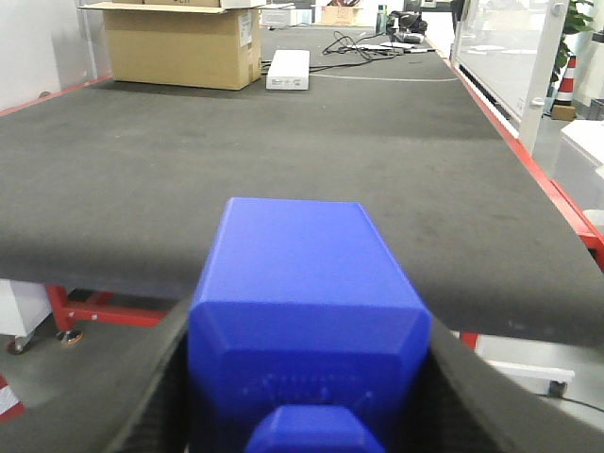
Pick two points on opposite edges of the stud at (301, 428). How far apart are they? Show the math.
Actual size ≈ 1.9 cm
Opposite edges: (255, 428), (367, 428)
Apparent size = 367 - 255 = 112 px
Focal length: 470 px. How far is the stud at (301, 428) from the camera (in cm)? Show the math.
Distance = focal length · actual size / apparent size = 470 · 1.9 / 112 = 8.0 cm
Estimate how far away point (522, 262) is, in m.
0.625
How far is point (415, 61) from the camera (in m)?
2.112
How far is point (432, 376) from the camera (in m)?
0.090
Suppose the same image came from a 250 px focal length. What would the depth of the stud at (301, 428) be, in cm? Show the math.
Distance = focal length · actual size / apparent size = 250 · 1.9 / 112 = 4.2 cm
